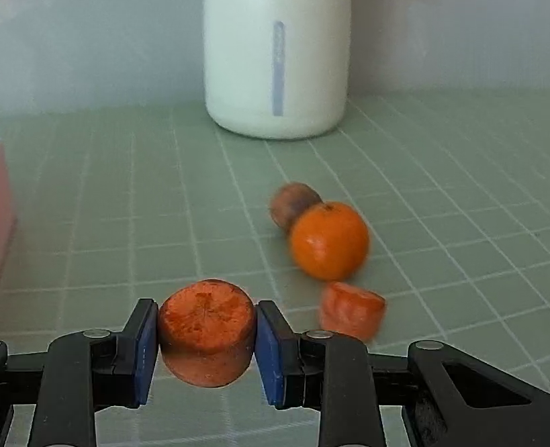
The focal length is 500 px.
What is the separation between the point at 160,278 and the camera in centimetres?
26.2

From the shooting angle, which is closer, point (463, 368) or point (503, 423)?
point (503, 423)

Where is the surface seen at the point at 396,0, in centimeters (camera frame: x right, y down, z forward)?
(14.0, -24.1, 50.4)

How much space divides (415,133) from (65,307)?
33.1cm

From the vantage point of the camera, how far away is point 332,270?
254 mm

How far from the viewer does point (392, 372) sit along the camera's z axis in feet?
0.319

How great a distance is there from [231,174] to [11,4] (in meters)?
0.295

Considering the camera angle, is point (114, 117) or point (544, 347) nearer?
point (544, 347)

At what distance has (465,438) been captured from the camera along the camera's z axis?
0.067 meters

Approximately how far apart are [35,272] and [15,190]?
107 mm

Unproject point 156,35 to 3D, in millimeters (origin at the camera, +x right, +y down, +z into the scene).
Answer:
(-116, -190, 471)

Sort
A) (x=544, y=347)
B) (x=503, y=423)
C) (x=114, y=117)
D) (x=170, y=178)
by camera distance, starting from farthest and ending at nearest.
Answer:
(x=114, y=117)
(x=170, y=178)
(x=544, y=347)
(x=503, y=423)

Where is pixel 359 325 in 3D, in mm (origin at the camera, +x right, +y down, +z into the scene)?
(38, 45, 218)

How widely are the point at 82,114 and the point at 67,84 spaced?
0.150ft

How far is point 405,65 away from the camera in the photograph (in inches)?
21.45

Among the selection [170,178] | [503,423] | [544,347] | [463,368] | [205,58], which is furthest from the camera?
[205,58]

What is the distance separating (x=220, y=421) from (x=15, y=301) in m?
0.128

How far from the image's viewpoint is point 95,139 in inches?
16.11

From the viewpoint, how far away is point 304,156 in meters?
0.394

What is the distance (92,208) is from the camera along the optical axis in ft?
1.045

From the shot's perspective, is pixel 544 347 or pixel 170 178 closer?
pixel 544 347

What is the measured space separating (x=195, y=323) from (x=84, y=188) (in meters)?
0.246

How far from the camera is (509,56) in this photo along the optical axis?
0.569m
